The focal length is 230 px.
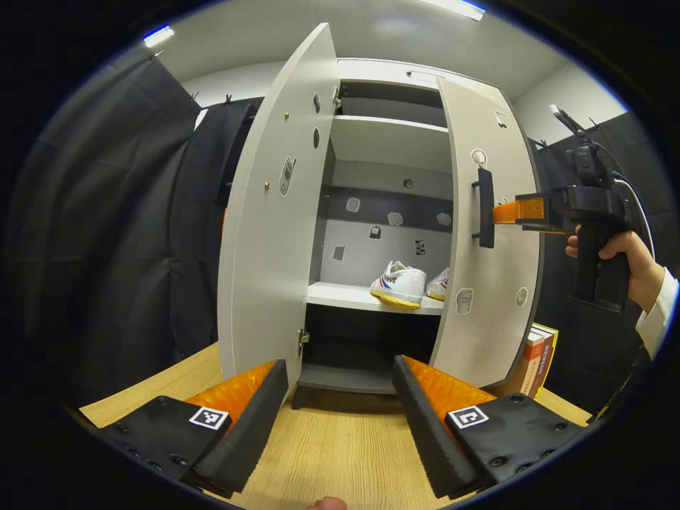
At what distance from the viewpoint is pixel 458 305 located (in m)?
0.29

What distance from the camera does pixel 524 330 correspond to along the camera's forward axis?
312 mm

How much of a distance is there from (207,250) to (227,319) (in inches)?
33.18

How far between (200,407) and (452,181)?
0.82 m

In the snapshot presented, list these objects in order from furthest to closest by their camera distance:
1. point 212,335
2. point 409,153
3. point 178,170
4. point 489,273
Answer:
point 212,335 → point 178,170 → point 409,153 → point 489,273

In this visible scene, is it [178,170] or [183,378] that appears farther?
[178,170]

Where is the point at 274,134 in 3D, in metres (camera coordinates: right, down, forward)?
(-0.063, -0.132, 0.184)

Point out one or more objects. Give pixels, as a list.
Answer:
- wooden table (333,446)

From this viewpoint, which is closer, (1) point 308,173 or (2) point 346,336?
(1) point 308,173

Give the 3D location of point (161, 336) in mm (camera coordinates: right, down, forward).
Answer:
(-752, 386, 675)

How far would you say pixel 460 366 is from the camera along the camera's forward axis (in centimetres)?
29.6

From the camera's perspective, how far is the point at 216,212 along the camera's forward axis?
2.708ft

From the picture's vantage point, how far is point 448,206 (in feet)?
2.18

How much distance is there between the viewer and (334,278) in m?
0.72

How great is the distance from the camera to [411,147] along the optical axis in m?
0.55

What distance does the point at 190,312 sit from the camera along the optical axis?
2.678 feet

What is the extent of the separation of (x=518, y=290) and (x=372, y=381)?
358 mm

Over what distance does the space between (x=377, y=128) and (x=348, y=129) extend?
74mm
